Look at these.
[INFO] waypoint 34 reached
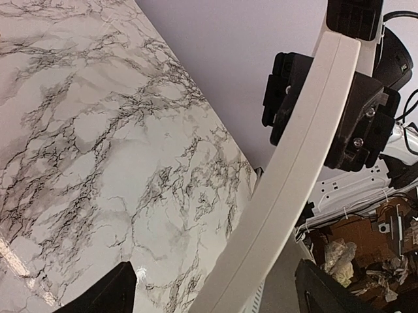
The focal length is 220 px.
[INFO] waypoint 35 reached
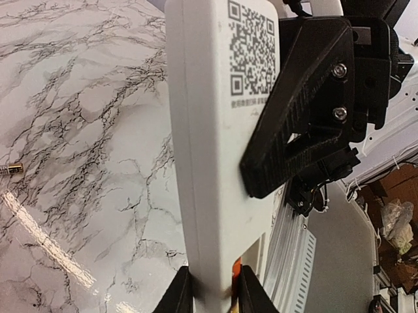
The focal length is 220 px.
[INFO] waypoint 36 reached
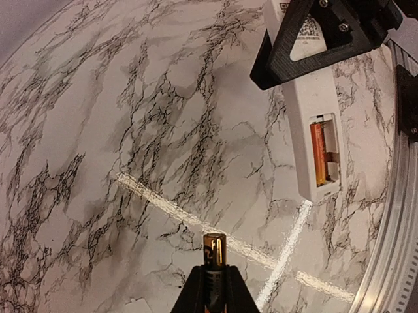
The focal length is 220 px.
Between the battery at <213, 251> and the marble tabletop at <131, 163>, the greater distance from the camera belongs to the marble tabletop.
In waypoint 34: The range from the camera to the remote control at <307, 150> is 0.075 m.
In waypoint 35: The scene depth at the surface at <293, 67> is 0.067 m.
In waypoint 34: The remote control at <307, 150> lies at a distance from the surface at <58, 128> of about 0.279 m.
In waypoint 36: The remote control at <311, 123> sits 0.138 m from the camera.
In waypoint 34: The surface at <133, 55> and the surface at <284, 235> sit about 0.473 m from each other.
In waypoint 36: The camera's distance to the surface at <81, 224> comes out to 0.209 m.
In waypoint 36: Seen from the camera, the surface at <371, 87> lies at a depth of 0.315 m.
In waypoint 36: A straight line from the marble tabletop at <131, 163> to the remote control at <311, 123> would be 0.188 m long.
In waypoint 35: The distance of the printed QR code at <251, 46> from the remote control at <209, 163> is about 0.034 m.
